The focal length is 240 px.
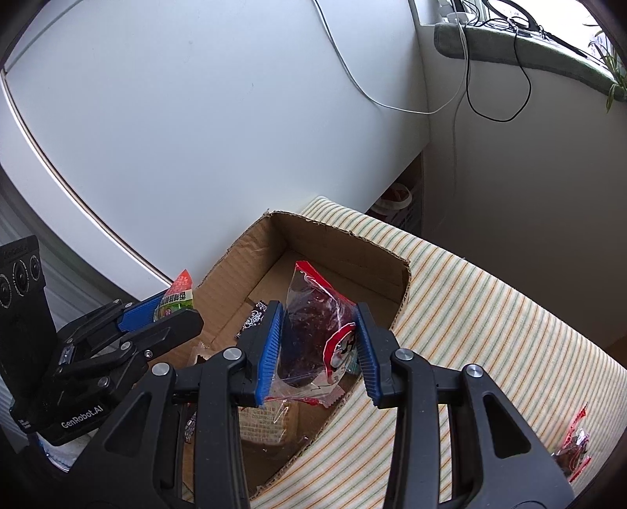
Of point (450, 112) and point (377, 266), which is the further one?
point (450, 112)

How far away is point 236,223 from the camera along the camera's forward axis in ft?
0.919

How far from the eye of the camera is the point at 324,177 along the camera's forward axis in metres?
0.349

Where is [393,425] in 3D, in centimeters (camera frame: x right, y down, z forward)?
(6.4, 14.4, 14.8)

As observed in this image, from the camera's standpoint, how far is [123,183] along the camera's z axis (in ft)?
0.545

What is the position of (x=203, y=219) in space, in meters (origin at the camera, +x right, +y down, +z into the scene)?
(-0.123, -0.031, 0.247)

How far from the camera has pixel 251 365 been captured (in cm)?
7.3

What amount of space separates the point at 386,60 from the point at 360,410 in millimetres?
490

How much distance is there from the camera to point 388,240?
256 millimetres

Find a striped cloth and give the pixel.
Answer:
(490,333)

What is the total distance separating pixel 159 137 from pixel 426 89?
0.538 m

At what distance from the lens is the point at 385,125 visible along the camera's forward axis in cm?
38.9

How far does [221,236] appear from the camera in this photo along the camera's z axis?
27.4 centimetres

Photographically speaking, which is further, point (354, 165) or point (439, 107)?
point (439, 107)

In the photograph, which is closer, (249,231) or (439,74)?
(249,231)

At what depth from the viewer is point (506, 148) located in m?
0.364

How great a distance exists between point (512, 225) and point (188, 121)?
2.314 feet

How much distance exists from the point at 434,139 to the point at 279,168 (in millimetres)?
448

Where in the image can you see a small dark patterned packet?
[255, 317]
